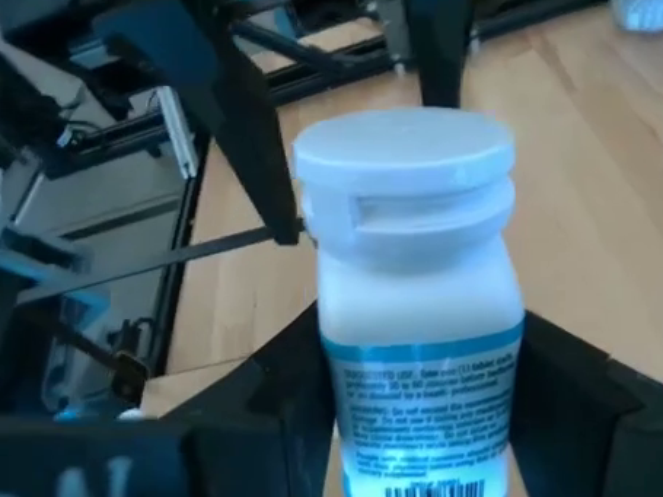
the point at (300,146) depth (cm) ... 8.4
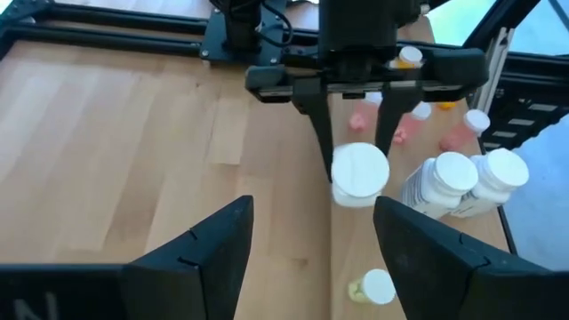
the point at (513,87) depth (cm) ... 48.6
